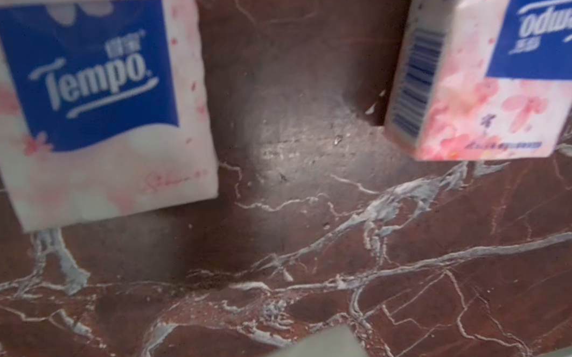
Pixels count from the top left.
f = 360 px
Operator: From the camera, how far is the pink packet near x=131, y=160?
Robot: approximately 3.3 in
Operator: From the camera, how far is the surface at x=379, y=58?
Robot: approximately 4.9 in
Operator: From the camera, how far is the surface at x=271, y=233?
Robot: approximately 5.6 in
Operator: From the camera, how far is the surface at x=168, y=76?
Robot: approximately 3.1 in
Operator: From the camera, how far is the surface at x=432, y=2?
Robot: approximately 4.1 in
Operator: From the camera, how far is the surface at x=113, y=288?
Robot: approximately 5.2 in
